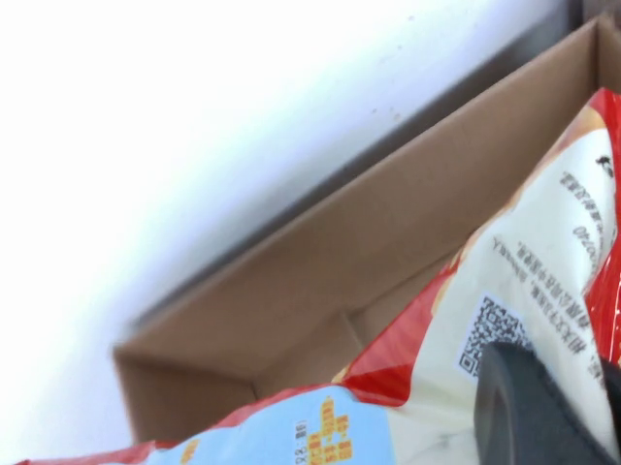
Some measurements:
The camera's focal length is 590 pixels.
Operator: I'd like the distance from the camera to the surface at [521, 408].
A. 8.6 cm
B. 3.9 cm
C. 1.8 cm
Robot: A
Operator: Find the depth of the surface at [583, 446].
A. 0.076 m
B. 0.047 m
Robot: A
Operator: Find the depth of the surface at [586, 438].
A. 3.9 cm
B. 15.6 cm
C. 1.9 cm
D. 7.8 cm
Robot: D
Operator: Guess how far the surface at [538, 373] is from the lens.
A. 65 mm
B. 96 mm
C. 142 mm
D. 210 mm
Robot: B
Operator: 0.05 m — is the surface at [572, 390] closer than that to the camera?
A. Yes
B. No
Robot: B
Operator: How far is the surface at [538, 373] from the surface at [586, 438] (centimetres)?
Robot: 1.9 cm
